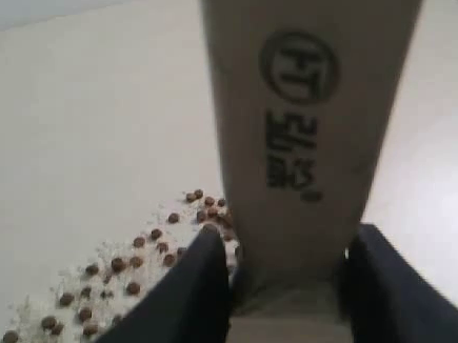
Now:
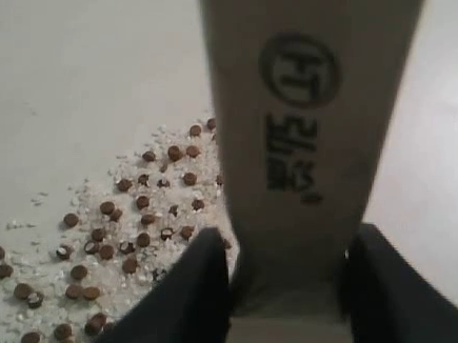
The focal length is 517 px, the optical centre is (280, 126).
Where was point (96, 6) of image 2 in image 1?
[44, 138]
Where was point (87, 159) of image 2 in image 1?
[29, 279]
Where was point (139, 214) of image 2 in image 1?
[80, 329]
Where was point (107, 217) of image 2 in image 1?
[47, 335]
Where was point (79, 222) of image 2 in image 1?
[18, 342]
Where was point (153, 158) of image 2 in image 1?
[96, 272]
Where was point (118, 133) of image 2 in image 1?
[61, 251]
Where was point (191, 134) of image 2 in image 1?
[134, 247]
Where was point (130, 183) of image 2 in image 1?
[71, 299]
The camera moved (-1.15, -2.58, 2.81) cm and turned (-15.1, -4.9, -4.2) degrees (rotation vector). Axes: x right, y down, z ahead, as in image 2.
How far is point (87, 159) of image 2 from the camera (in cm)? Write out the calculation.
Match in image 1: (29, 279)
Lens distortion: small
With the camera's turn undone = (29, 279) rotated by (15.1, 4.9, 4.2) degrees = (85, 120)
Shift in y = 120 - 159 = -39 px
Pixels from centre = 120 - 126 = -6 px
Depth = (focal length * move down - pixels from centre * move ahead) / shift = (517 * (-2.58) - (-6) * 2.81) / (-39) = (-1333.86 - (-16.86)) / (-39) = -1317 / (-39) = 33.8 cm
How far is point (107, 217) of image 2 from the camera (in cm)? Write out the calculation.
Match in image 1: (47, 335)
Lens distortion: small
With the camera's turn undone = (47, 335) rotated by (15.1, 4.9, 4.2) degrees = (102, 170)
Shift in y = 170 - 217 = -47 px
Pixels from centre = 170 - 126 = 44 px
Depth = (focal length * move down - pixels from centre * move ahead) / shift = (517 * (-2.58) - 44 * 2.81) / (-47) = (-1333.86 - 123.64) / (-47) = -1457.5 / (-47) = 31.0 cm
